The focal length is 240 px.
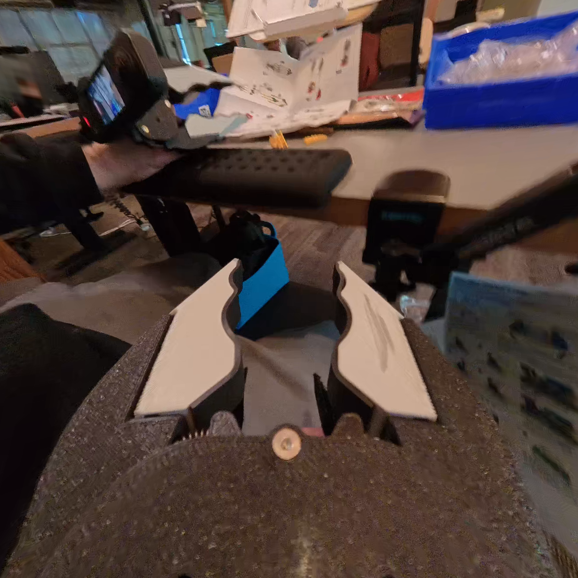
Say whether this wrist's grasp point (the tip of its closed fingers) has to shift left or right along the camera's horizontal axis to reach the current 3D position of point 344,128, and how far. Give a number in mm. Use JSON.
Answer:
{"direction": "right", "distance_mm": 101}

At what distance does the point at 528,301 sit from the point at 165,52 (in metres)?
1.636

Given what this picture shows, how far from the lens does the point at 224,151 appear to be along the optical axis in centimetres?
34.0

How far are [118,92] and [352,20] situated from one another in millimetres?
594

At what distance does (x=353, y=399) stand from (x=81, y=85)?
36.1 cm

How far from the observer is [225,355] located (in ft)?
0.249

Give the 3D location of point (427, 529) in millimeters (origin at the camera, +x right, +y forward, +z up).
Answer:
(23, 41, -40)

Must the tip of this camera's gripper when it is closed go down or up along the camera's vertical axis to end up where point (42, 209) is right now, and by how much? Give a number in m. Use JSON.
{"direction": "up", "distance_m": 0.078}

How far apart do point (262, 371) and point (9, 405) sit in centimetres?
21.9

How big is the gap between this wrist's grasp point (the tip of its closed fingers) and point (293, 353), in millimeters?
235

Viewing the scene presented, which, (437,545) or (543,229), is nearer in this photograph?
(437,545)

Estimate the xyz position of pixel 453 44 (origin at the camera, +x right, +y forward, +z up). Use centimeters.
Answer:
(32.4, 47.7, 48.0)

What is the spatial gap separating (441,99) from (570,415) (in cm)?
46.7

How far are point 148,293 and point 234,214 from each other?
0.664 meters

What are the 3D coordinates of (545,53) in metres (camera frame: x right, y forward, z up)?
(0.346, 0.327, 0.318)

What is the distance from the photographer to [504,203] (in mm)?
160

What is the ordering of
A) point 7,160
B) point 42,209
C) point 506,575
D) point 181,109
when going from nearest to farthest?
point 506,575 → point 7,160 → point 42,209 → point 181,109

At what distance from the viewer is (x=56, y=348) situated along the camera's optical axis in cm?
23.3

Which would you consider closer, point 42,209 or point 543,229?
point 543,229

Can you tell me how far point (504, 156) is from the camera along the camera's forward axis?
10.18 inches

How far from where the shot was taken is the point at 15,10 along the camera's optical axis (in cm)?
456.9

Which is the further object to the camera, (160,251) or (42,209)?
(160,251)

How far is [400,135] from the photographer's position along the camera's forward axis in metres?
0.371

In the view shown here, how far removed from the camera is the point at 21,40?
15.360 ft

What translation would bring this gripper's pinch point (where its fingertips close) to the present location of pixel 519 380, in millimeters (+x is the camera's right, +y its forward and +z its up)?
(375, 242, -164)

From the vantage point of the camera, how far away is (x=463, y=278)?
0.504 meters

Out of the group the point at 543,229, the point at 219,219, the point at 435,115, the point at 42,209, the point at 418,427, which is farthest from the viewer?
the point at 219,219
